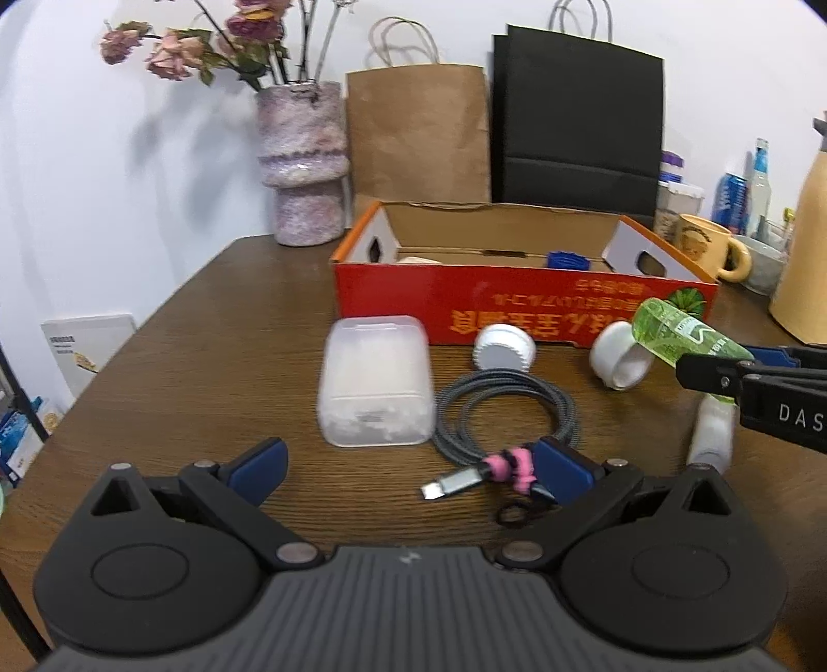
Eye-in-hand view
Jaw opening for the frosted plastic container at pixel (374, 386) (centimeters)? 6.2
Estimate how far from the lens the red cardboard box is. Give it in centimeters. 26.7
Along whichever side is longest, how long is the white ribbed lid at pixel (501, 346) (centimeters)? 4.2
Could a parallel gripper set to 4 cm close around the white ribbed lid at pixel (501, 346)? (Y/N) Y.
